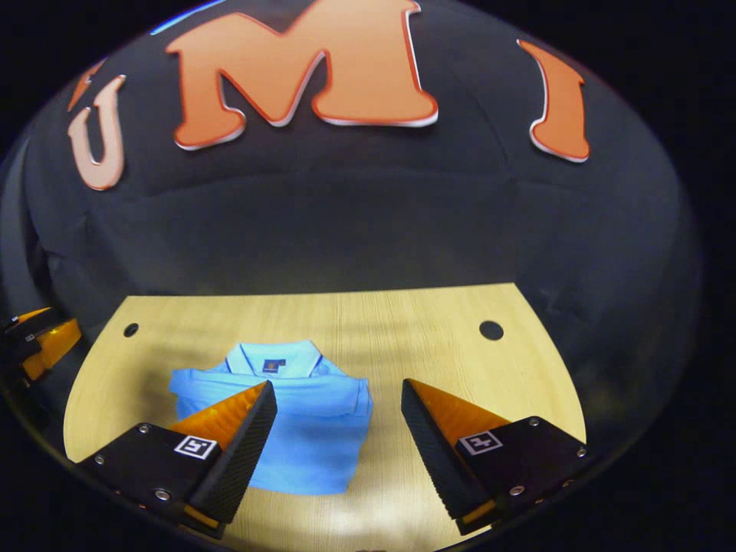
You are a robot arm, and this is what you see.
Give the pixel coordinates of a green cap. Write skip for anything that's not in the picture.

skip

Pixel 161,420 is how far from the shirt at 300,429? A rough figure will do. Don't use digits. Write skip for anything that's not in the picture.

twenty-six centimetres

